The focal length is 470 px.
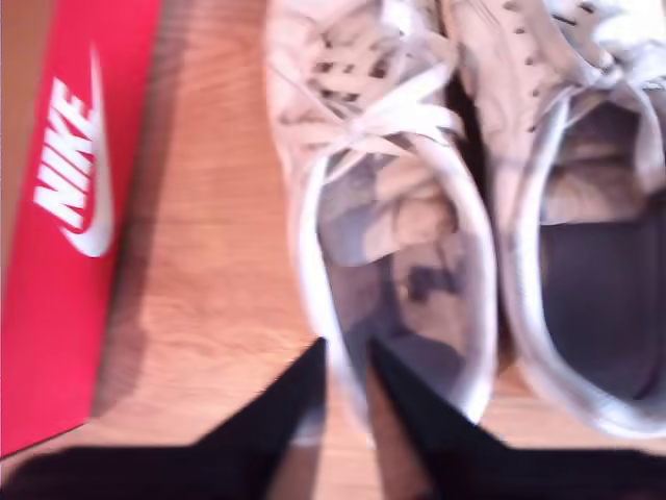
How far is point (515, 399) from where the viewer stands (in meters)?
0.26

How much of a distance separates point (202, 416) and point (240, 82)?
0.693ft

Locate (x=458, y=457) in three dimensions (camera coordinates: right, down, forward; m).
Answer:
(0.016, 0.027, 0.062)

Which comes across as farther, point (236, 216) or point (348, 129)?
point (236, 216)

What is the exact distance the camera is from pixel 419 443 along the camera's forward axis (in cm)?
7.9

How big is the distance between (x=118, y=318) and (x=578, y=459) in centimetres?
31.0

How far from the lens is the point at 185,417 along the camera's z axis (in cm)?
29.7

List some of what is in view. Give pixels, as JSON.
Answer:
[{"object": "white logo", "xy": [72, 178]}]

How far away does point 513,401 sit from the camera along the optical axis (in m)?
0.26

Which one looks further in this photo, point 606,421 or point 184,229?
point 184,229

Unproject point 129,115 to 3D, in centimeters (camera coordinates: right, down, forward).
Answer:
(-12.8, -8.2, 29.0)

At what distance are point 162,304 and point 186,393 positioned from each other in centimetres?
5.8

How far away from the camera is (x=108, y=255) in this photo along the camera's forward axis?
11.65 inches

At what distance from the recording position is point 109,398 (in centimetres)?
31.0

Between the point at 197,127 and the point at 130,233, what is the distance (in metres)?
0.08

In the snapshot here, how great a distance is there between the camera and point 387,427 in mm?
102

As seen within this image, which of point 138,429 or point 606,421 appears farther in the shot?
point 138,429

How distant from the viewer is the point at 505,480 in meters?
0.05
